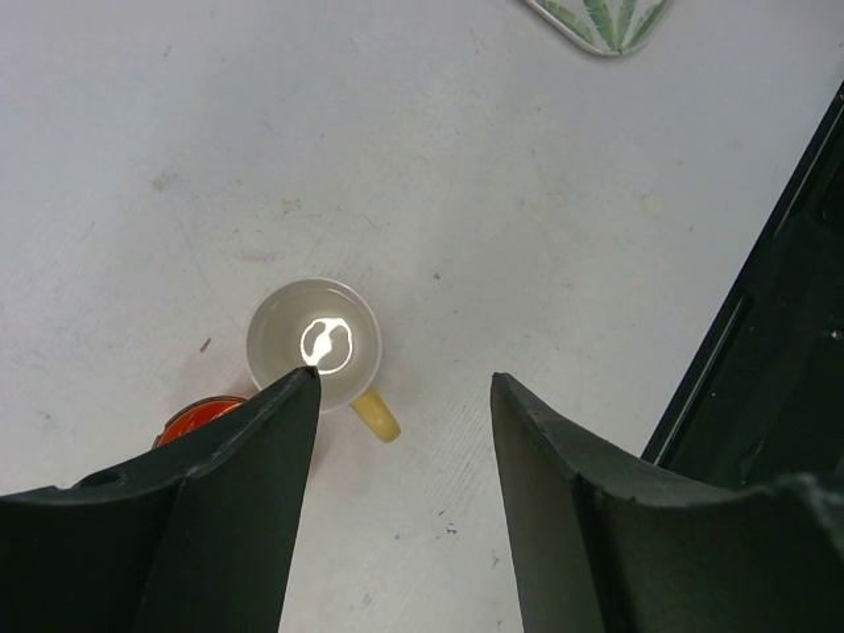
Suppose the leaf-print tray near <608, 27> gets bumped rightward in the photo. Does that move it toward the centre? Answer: No.
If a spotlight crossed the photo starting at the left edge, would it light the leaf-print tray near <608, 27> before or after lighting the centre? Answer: After.
